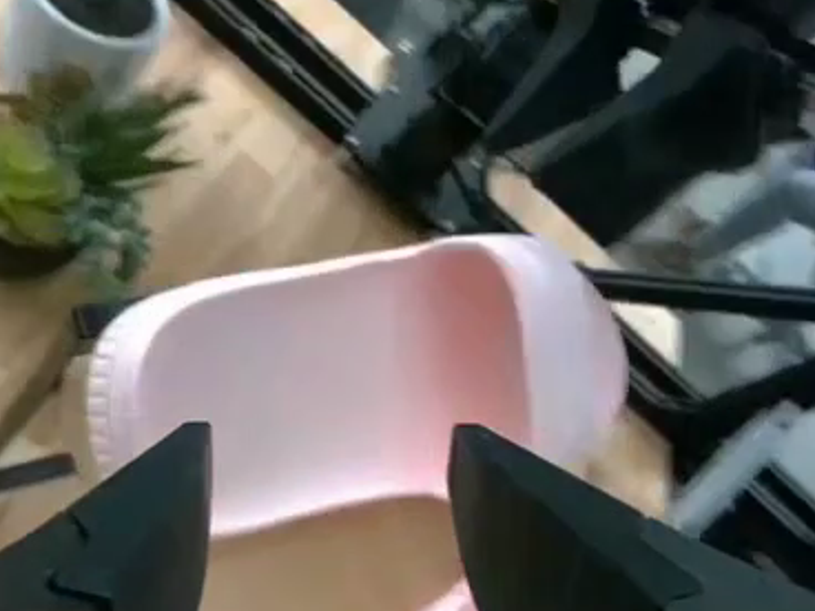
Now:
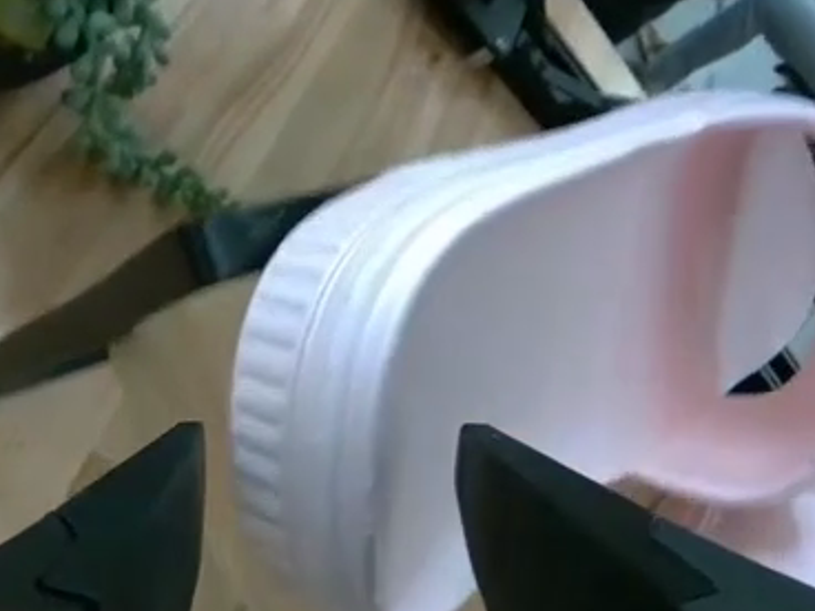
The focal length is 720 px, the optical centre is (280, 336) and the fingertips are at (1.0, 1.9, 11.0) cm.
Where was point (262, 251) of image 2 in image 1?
[97, 330]
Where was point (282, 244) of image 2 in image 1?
[105, 326]
